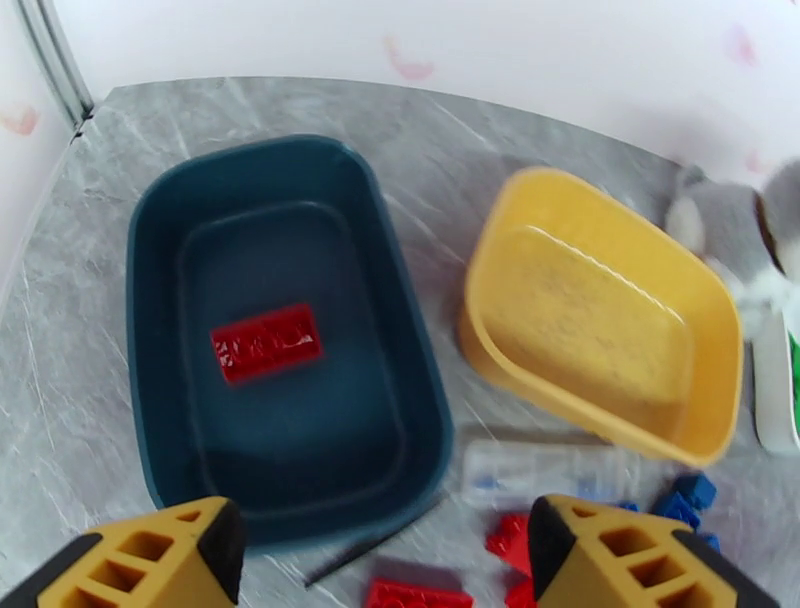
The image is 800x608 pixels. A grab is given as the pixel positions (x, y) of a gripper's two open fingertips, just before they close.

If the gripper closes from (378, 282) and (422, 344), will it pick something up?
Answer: No

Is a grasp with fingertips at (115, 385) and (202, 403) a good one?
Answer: No

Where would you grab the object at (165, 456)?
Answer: [[351, 316], [439, 291]]

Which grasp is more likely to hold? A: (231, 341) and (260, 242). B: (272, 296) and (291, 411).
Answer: B

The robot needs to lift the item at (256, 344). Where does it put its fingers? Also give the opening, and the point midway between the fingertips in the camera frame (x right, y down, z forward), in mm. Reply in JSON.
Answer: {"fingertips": [[254, 315], [287, 398]], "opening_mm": 58, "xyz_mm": [-74, 26, 254]}

